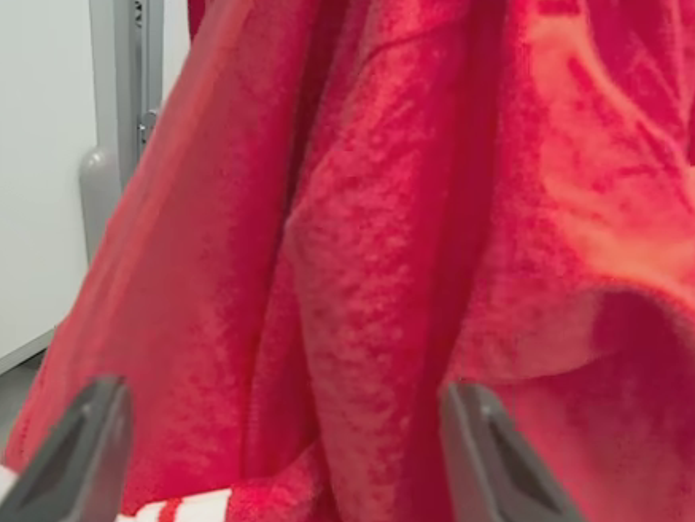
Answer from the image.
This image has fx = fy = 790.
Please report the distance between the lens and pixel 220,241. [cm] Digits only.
14.1
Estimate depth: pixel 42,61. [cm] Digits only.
63.2
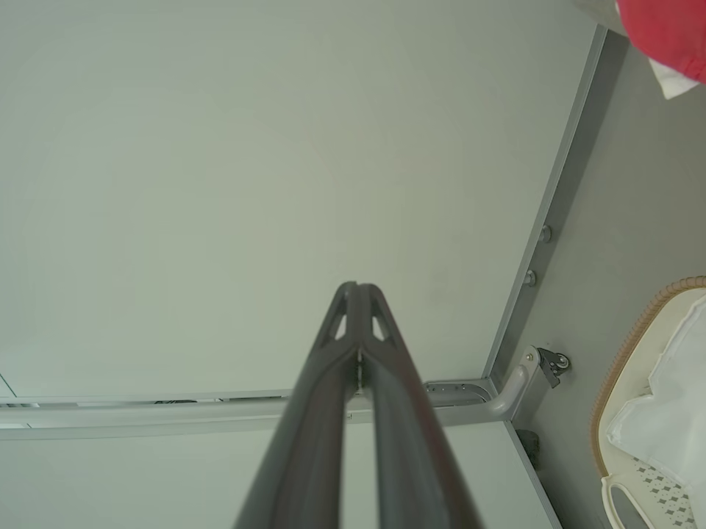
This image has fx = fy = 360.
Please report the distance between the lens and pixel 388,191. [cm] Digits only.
65.1
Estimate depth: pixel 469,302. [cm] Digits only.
80.8
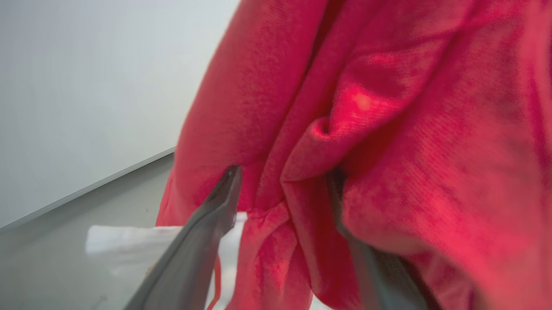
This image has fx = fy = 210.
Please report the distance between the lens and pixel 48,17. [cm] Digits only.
29.4
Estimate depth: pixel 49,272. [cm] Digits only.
41.7
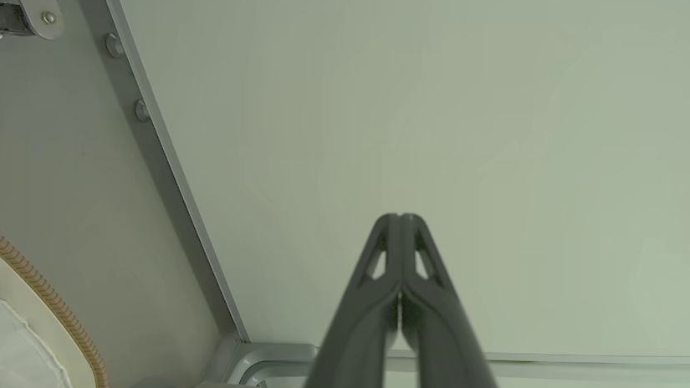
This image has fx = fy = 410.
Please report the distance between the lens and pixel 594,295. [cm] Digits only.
68.6
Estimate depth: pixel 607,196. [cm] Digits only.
58.1
